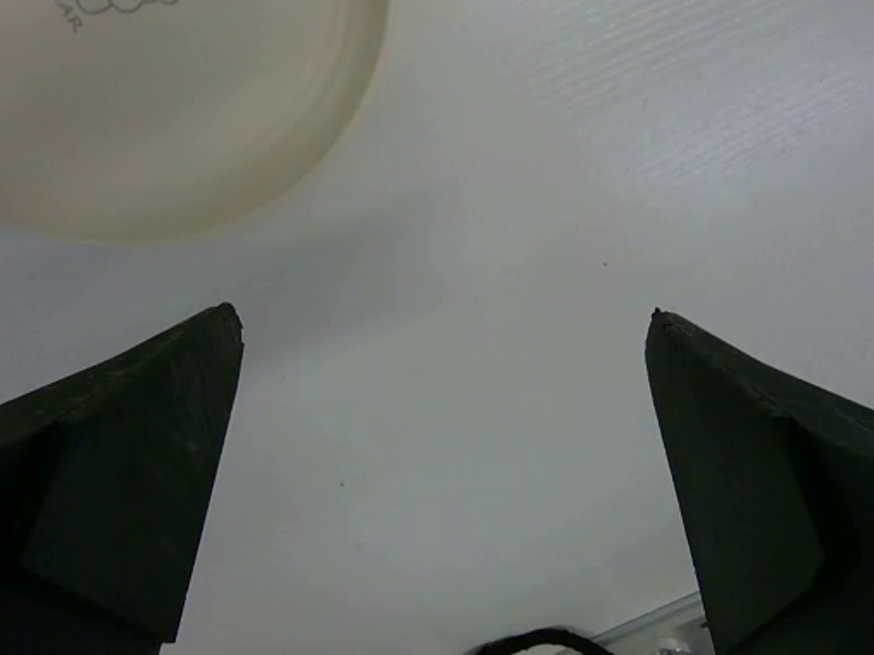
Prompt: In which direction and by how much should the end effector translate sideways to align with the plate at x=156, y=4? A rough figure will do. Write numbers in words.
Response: One hundred eight millimetres left.

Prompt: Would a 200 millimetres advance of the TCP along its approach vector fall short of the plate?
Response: No.

